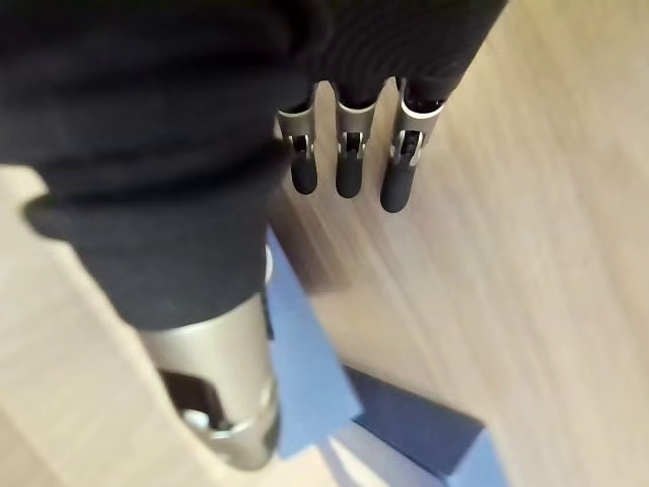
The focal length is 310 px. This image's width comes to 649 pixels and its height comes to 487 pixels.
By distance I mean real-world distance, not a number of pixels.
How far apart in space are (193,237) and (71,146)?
20 mm

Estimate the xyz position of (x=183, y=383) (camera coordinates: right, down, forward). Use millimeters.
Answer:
(-29, 28, 68)

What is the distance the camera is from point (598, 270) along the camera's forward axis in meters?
0.09

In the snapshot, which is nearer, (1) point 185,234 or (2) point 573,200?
(1) point 185,234

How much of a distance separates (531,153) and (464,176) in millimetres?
19

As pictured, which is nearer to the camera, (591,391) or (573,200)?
(573,200)

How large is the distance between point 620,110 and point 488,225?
0.04 m

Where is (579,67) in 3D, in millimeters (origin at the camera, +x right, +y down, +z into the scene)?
(56, -40, 65)

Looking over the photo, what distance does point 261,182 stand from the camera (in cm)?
5.4

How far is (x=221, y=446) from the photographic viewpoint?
0.261ft

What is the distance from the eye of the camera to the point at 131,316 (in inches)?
2.43

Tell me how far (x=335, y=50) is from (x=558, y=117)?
0.191 feet

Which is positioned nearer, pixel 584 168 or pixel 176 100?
pixel 176 100

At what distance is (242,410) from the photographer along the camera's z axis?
7.5 cm

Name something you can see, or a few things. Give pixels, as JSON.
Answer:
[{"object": "blue folder", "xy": [307, 377]}]

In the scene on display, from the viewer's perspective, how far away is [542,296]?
4.05 inches

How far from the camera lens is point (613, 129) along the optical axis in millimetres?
68

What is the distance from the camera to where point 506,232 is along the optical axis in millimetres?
99
